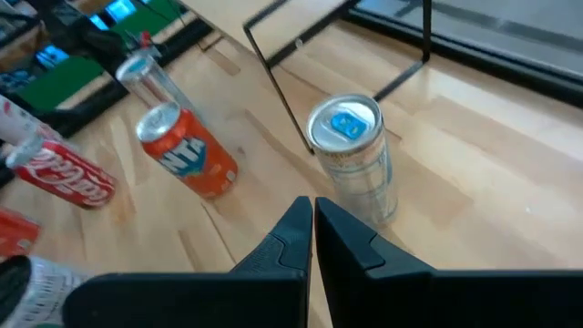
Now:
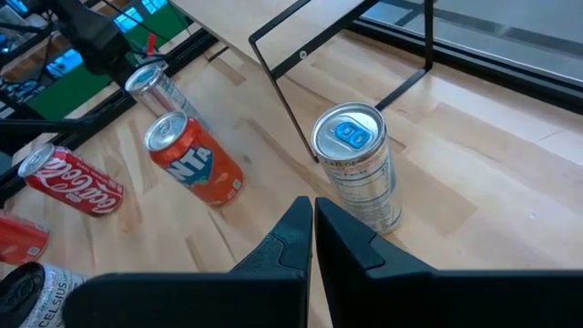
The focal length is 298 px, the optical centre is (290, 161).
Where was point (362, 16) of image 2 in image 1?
[358, 6]
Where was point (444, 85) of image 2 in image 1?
[442, 77]
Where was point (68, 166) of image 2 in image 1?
[58, 157]
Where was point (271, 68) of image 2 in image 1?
[265, 57]
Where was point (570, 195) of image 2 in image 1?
[567, 189]
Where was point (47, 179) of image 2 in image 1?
[37, 171]
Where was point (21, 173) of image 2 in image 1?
[9, 164]
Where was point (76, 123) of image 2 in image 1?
[67, 113]
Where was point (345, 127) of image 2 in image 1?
[341, 117]
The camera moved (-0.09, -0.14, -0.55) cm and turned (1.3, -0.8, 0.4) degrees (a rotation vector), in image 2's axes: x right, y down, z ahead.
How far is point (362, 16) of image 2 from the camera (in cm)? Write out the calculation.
Same point in image 1: (358, 6)
Lens distortion: small
Without the rotation = (358, 6) rotated by (-1.3, 0.8, -0.4) degrees = (361, 14)
Shift in y = 14 - 16 = -2 px, too small to triangulate
Depth ≈ 49.1 cm
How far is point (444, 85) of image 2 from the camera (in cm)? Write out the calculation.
Same point in image 1: (442, 77)
Lens distortion: small
Without the rotation = (442, 77) rotated by (-1.3, 0.8, -0.4) degrees = (446, 83)
Shift in x = 446 - 444 = 2 px, too small to triangulate
Depth ≈ 36.6 cm
